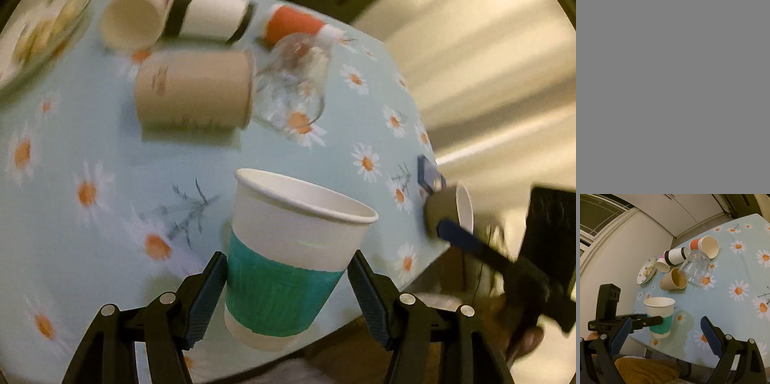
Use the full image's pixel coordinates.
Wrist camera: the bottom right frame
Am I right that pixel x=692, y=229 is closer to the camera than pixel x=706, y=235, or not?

nope

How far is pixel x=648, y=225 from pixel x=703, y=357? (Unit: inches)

The distance is about 61.1 in.

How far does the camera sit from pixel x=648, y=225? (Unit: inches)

45.1 in.

